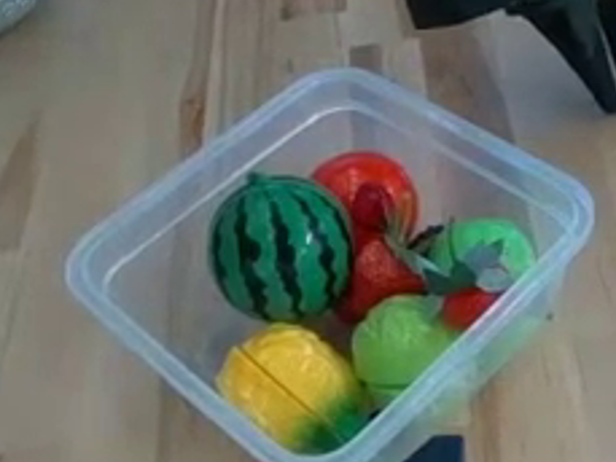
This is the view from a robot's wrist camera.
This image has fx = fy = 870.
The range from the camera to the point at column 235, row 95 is 57.8 centimeters.
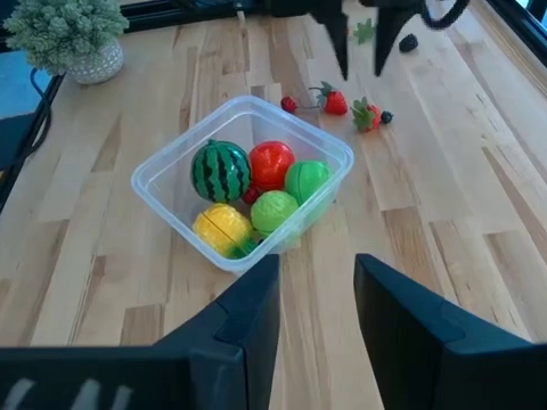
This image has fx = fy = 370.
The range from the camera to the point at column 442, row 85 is 50.8 centimeters.
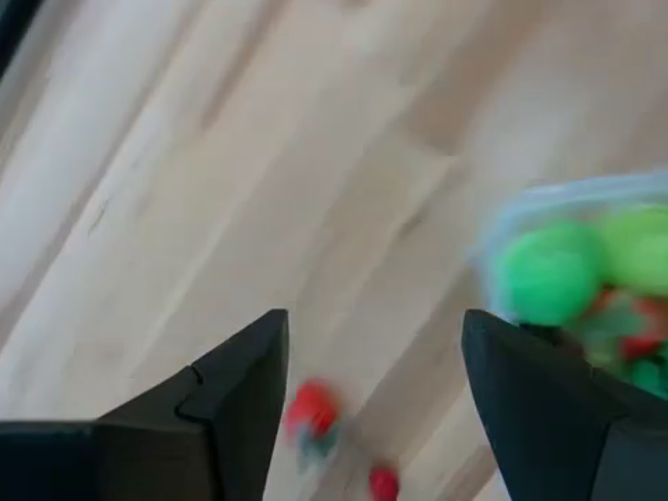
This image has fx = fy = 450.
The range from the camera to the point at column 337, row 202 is 28.2 centimeters.
